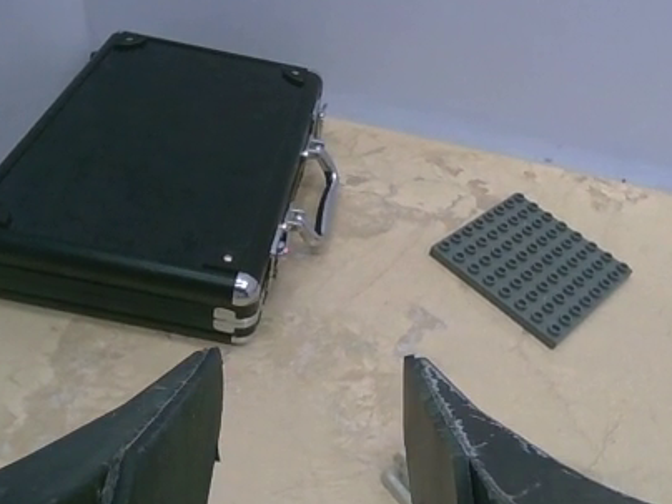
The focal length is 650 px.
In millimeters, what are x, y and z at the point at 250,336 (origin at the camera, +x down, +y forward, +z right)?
(60, 460, -60)

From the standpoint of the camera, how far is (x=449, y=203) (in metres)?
0.60

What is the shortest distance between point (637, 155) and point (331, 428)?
0.46 metres

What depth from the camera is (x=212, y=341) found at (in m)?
0.45

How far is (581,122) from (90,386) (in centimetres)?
52.6

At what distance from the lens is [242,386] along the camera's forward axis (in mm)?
430

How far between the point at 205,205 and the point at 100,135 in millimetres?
112

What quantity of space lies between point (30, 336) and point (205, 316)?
120 millimetres

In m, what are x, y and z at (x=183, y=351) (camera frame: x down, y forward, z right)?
(0.068, 0.443, -0.104)

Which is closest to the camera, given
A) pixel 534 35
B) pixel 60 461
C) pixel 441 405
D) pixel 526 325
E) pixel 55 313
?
pixel 60 461

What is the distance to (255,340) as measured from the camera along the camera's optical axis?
458 millimetres

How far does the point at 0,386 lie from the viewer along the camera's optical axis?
1.331ft

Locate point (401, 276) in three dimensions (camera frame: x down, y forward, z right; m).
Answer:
(0.020, 0.524, 0.053)

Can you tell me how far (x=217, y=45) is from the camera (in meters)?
0.68

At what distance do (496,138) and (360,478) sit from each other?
0.41m

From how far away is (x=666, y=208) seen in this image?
0.64m

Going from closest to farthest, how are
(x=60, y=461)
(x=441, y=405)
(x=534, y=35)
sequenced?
(x=60, y=461) → (x=441, y=405) → (x=534, y=35)

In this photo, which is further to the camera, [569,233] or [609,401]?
[569,233]

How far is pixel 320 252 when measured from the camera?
1.741ft

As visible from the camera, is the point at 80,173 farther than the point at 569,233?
No

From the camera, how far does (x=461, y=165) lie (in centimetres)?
64.6

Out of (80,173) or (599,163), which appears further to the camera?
(599,163)

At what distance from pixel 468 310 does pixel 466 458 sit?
0.43 m
